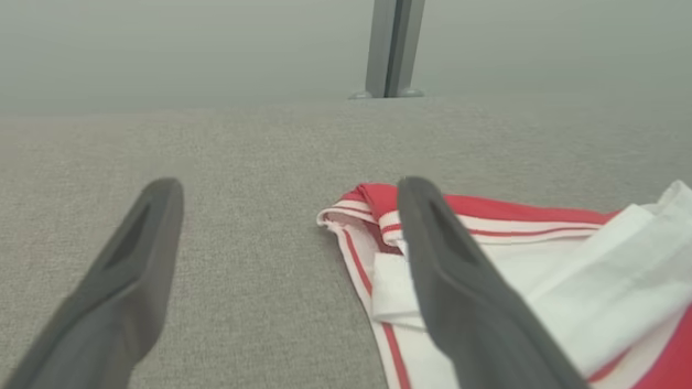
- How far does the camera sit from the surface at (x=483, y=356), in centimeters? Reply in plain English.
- The surface at (x=483, y=356) sits 7.6 centimeters from the camera.
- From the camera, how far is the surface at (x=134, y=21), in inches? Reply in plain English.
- From the viewpoint of this photo, the surface at (x=134, y=21) is 22.9 inches away.
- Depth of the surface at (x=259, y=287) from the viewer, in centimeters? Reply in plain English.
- The surface at (x=259, y=287) has a depth from the camera of 24.8 centimeters.
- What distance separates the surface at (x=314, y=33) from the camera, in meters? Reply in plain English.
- The depth of the surface at (x=314, y=33) is 0.647 meters.
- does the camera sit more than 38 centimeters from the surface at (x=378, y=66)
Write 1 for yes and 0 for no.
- 1
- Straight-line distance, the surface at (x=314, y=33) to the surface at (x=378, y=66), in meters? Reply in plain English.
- The surface at (x=314, y=33) and the surface at (x=378, y=66) are 0.100 meters apart.
